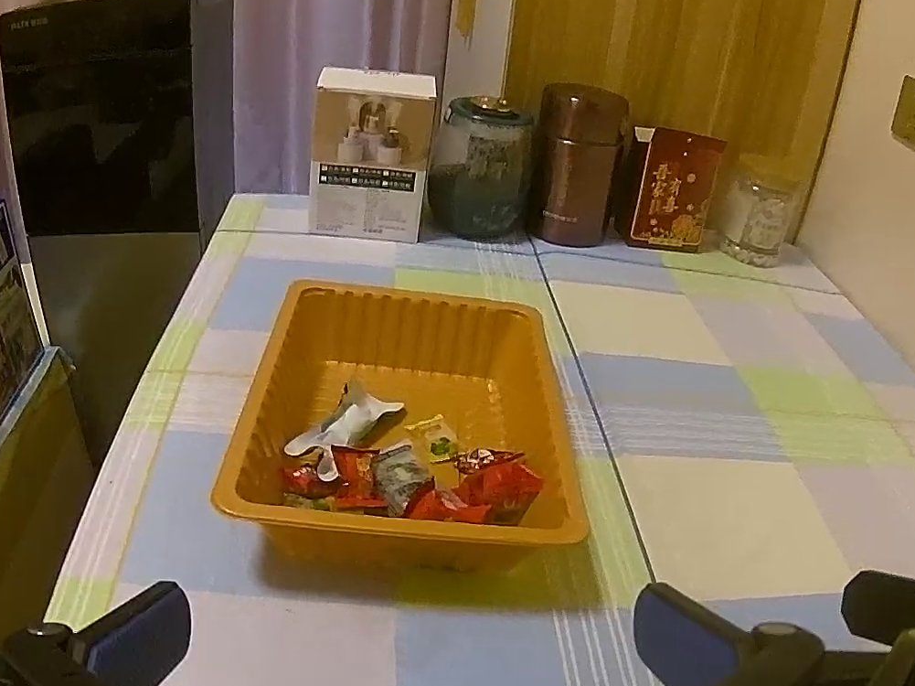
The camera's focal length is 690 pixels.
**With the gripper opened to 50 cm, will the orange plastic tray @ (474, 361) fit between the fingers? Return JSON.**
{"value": true}

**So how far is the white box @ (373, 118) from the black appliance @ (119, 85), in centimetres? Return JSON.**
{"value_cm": 42.0}

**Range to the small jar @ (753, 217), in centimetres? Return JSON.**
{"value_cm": 82.0}

